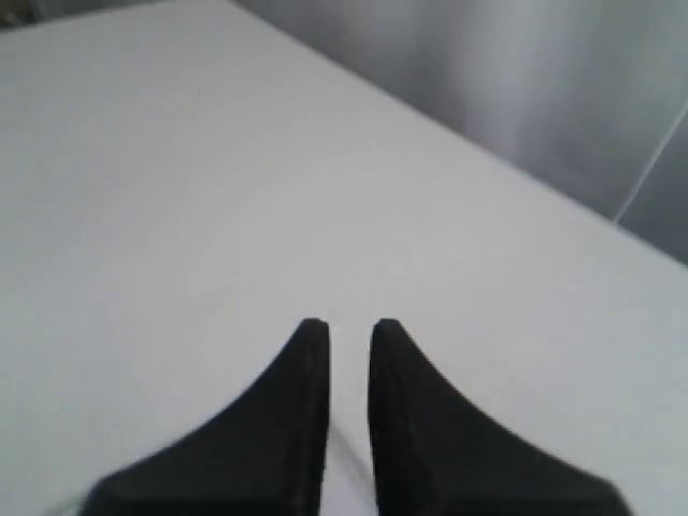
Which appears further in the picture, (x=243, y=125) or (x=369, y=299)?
(x=243, y=125)

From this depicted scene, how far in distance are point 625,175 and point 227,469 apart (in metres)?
0.61

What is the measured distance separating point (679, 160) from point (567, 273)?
165 millimetres

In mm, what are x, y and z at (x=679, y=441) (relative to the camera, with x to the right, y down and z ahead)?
(244, 148, 386)

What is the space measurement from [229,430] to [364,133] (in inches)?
24.86

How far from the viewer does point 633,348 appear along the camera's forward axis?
445 mm

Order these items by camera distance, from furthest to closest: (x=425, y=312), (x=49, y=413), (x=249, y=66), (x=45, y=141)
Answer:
(x=249, y=66) > (x=45, y=141) > (x=425, y=312) > (x=49, y=413)

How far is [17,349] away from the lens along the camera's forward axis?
400 millimetres

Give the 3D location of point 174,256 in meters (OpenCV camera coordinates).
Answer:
(-0.154, 0.018, 0.486)

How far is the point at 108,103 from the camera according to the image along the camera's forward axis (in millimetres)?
697

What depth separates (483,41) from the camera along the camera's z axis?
0.63 m

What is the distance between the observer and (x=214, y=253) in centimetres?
49.1

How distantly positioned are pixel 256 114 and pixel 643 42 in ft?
1.46

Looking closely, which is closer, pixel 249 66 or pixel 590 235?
pixel 590 235

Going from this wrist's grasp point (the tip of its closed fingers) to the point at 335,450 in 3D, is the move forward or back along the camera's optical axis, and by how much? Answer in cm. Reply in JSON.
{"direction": "forward", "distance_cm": 23.5}

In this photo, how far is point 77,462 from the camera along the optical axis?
0.34 m

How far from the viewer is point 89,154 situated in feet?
1.98

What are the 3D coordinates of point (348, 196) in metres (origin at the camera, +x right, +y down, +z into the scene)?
(0.006, -0.044, 0.573)

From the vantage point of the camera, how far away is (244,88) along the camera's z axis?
2.483 ft

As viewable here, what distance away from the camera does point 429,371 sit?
0.09 meters

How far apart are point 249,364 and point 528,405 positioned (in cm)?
20.9

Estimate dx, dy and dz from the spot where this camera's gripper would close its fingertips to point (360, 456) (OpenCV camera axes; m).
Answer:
(0.010, 0.112, 0.235)

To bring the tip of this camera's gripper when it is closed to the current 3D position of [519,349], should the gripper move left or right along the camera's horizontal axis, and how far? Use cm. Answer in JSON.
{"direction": "right", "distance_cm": 14.1}

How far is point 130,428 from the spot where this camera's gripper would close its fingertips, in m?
0.29

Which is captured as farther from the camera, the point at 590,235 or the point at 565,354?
the point at 590,235

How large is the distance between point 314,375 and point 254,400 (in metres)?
0.01

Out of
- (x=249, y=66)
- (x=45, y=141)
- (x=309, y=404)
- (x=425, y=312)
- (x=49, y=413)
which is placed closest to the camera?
(x=309, y=404)
